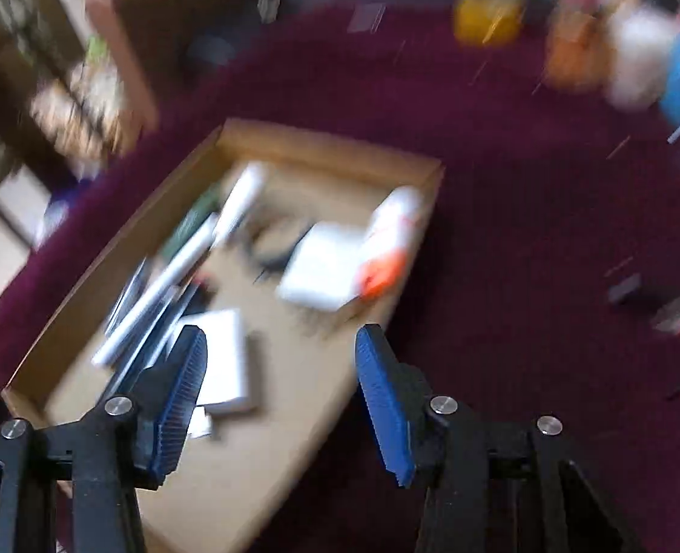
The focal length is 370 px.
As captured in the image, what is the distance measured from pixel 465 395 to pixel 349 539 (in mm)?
102

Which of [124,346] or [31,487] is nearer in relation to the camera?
[31,487]

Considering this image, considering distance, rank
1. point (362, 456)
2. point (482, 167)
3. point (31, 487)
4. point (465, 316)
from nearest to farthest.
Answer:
point (31, 487) < point (362, 456) < point (465, 316) < point (482, 167)

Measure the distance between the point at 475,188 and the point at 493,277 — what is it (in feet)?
0.27

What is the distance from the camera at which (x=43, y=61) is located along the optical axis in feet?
1.92

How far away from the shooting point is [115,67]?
1064 mm

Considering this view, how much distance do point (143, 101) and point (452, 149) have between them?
133.9cm

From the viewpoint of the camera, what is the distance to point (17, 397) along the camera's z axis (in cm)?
18.7

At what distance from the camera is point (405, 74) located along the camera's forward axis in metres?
0.39

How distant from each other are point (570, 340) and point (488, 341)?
0.06 metres

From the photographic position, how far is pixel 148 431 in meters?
0.07

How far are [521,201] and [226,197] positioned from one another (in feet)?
0.81

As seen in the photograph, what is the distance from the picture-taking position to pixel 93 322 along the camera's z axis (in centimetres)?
24.2

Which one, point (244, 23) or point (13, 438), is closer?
point (13, 438)

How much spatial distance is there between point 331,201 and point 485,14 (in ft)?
1.32

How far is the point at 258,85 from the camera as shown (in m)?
0.41

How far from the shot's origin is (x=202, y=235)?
276 mm

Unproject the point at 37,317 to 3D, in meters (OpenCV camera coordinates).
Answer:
(-0.270, 0.046, 0.257)

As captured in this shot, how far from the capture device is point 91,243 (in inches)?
11.74

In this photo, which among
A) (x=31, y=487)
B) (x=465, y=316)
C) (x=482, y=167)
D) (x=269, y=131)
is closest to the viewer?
(x=31, y=487)

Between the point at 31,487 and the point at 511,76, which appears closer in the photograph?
the point at 31,487

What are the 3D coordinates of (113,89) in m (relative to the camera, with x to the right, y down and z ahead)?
(-1.074, -0.898, 1.393)

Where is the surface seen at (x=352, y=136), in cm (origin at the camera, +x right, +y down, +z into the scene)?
(1.4, -13.0, 33.4)
